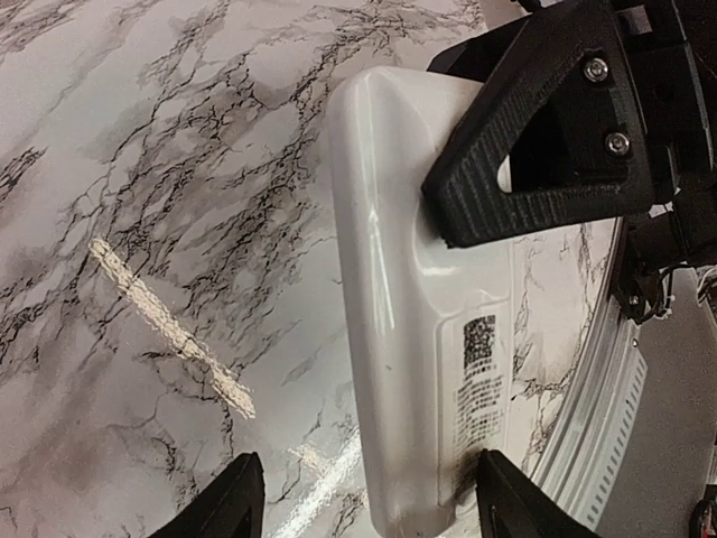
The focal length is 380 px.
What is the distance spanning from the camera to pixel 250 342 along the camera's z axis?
0.602 feet

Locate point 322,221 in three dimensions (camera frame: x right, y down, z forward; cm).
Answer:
(-2.5, -3.2, 21.8)

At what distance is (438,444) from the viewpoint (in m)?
0.083

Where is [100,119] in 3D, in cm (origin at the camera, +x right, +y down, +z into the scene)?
(-15.7, -9.3, 17.3)

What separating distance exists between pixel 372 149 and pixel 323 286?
14.3cm

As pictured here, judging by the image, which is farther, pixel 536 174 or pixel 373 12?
pixel 373 12

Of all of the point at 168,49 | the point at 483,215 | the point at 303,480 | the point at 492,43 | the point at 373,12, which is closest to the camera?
the point at 483,215

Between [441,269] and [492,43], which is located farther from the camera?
[492,43]

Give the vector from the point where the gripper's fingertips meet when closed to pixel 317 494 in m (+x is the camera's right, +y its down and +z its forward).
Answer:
(-0.026, 0.061, 0.083)

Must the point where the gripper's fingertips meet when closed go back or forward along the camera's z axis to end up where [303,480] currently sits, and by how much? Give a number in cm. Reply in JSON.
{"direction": "forward", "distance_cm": 8.2}

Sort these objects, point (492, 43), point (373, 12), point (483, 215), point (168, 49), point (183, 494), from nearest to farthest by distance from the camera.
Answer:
point (483, 215)
point (492, 43)
point (183, 494)
point (168, 49)
point (373, 12)

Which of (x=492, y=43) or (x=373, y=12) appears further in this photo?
(x=373, y=12)

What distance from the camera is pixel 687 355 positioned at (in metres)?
0.419

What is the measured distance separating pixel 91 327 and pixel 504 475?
0.183 metres

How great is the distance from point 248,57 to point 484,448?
266 mm

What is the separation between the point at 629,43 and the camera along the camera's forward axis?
79 mm

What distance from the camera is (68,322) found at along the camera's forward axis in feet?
0.476

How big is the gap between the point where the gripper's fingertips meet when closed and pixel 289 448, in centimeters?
9.9

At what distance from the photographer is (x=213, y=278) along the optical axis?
183mm

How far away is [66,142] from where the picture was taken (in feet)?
0.528

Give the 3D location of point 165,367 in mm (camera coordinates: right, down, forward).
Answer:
(-97, 43, 162)

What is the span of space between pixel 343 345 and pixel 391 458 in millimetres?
122

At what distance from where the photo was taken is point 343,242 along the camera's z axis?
7.8 cm

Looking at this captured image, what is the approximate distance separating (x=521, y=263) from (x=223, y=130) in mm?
236

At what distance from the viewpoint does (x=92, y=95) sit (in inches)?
6.80

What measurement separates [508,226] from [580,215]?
26mm

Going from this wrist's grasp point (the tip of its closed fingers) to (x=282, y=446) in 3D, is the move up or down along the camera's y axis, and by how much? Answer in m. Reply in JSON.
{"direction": "down", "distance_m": 0.033}
